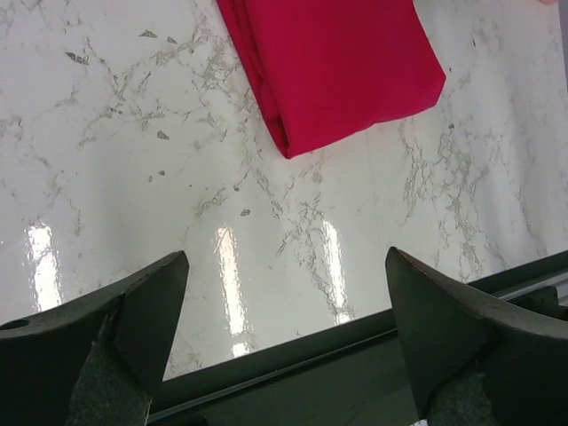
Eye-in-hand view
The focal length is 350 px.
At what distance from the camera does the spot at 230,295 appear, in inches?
Depth: 13.2in.
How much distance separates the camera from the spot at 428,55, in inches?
The spot at 428,55 sits about 16.8in away.
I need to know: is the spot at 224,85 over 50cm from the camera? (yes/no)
No.
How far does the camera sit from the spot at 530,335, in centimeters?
6.0cm or so.
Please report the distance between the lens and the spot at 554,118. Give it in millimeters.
Around 632mm.
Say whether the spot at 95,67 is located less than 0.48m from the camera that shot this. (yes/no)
Yes.
